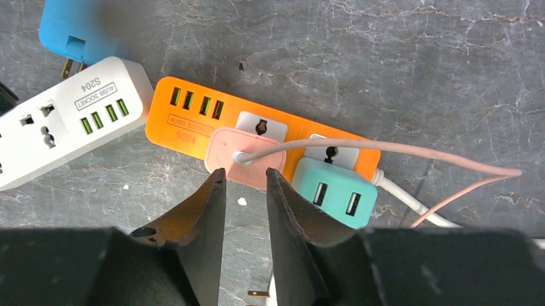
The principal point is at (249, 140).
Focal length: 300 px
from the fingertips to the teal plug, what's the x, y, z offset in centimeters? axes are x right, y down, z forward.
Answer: (4.2, 0.6, 0.6)
